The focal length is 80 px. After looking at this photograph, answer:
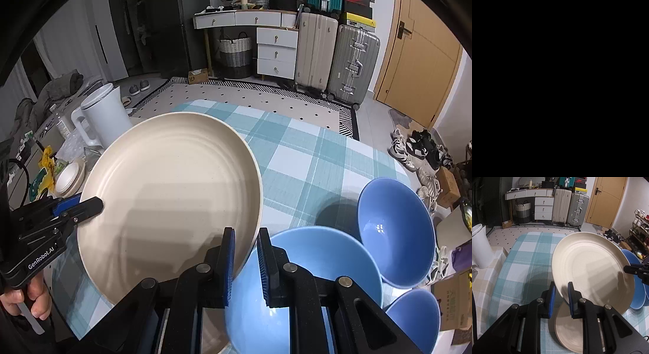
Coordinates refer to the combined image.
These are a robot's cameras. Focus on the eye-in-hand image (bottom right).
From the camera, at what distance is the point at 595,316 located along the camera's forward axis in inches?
2.23

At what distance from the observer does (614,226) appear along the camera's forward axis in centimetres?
245.9

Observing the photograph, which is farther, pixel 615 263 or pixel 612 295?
pixel 615 263

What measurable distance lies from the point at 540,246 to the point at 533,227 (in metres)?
1.548

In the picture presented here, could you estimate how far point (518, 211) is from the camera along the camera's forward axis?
1.508 meters

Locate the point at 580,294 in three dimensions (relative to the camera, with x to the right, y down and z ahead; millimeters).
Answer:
(24, 36, 96)

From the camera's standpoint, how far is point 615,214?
2036 millimetres

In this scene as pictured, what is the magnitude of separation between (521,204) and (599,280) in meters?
2.150

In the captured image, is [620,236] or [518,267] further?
[620,236]

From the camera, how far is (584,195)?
1309mm

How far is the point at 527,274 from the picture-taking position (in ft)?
1.052

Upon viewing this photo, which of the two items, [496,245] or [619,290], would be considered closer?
[619,290]

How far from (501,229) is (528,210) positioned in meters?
0.833

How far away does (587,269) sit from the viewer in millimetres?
182

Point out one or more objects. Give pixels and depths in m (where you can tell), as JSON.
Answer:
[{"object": "bench", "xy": [520, 264], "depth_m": 0.348}, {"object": "cream plate", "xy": [591, 269], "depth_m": 0.183}, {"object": "white jug", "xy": [475, 248]}]

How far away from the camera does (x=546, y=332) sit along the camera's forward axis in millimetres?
194

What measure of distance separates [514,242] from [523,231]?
16.35 inches

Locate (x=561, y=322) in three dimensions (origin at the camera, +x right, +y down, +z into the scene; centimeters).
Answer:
(0.2, 17.8, 21.4)
